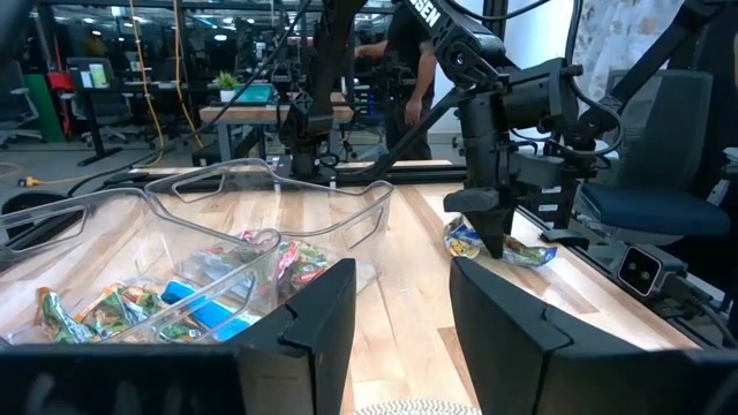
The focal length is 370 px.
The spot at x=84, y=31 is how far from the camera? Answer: 3.65 m.
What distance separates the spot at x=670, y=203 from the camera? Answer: 1.66 m.
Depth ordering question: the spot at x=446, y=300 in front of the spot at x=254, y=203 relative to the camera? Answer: Yes.
